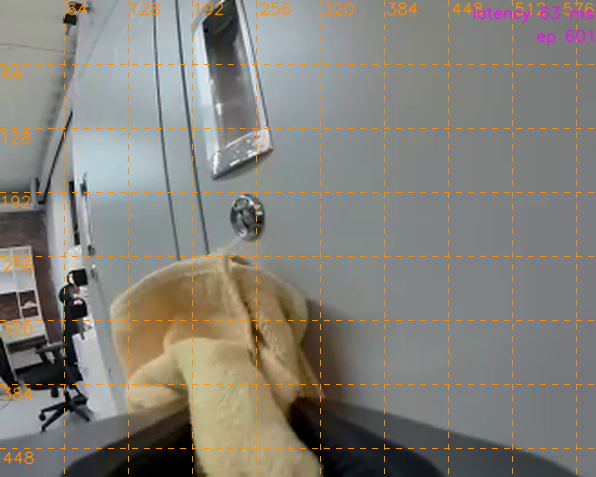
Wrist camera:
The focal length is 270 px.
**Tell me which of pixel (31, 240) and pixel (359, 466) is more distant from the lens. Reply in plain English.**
Pixel (31, 240) is further away.

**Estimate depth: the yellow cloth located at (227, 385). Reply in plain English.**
Roughly 7.6 centimeters from the viewpoint.

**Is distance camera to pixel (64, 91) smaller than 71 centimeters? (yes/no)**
No

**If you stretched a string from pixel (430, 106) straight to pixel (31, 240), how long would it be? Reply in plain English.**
Close to 480.4 centimeters.

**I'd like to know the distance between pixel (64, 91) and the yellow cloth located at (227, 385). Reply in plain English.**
I'd say 285.5 centimeters.

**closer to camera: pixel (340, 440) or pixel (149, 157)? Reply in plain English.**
Pixel (340, 440) is closer to the camera.

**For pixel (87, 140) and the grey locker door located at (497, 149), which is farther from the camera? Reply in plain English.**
pixel (87, 140)

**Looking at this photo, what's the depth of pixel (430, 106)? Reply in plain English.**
I'd estimate 7.7 centimeters.

